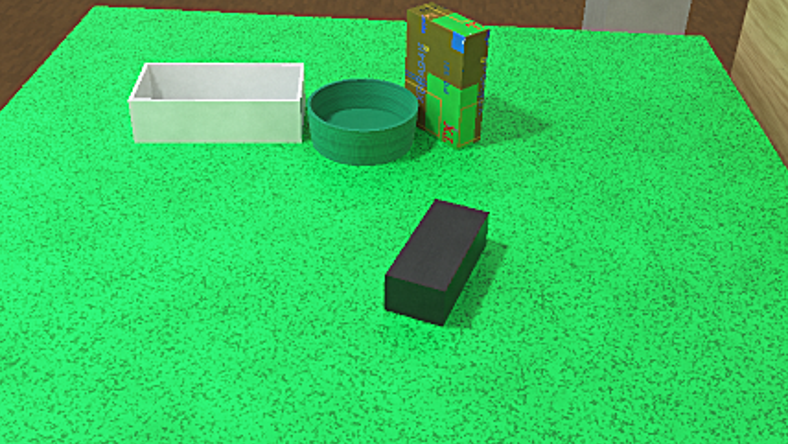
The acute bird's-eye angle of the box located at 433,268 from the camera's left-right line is 67 deg.
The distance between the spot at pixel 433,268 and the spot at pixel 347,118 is 303 millimeters.
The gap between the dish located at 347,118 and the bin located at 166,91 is 6 millimeters.
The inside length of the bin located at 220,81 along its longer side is 165 millimeters.
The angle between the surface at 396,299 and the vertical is 0 deg.
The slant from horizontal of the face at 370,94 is 85 deg.
